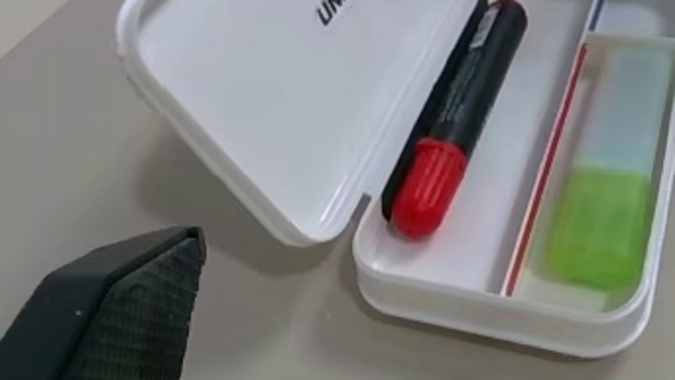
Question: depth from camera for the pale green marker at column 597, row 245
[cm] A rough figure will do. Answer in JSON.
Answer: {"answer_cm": 22}

